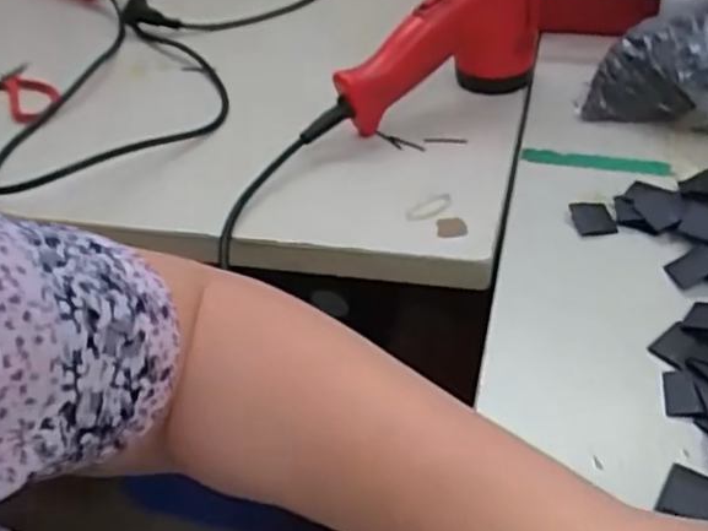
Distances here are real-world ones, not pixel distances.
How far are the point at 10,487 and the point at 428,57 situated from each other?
44.8 cm

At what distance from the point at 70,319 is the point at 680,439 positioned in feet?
0.944

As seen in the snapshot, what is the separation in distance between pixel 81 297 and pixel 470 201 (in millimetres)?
306

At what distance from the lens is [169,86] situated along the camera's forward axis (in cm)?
72.9

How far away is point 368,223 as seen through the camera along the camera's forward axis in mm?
520

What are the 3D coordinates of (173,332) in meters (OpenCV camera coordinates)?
(-0.069, 0.026, 0.307)

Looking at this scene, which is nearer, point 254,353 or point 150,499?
point 254,353

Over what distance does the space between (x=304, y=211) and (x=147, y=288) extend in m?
0.232

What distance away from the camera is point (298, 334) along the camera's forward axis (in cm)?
32.4

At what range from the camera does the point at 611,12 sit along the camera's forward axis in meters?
0.692

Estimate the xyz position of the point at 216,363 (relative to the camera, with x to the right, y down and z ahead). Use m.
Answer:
(-0.057, 0.041, 0.333)

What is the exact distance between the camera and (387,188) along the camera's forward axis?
0.548 metres

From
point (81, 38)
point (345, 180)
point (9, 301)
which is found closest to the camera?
point (9, 301)

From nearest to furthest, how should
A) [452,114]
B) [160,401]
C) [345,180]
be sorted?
[160,401], [345,180], [452,114]

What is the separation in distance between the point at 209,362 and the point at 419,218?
0.226m

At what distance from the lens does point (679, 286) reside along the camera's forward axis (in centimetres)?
44.7

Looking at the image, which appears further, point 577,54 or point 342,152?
point 577,54

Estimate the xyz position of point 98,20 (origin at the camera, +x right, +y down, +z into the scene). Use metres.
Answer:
(-0.267, -0.262, 0.841)

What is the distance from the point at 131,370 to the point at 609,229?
1.083 feet

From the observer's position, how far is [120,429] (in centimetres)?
29.4

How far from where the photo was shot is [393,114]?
0.603m

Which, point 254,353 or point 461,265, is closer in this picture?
point 254,353

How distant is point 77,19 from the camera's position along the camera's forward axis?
0.862 m
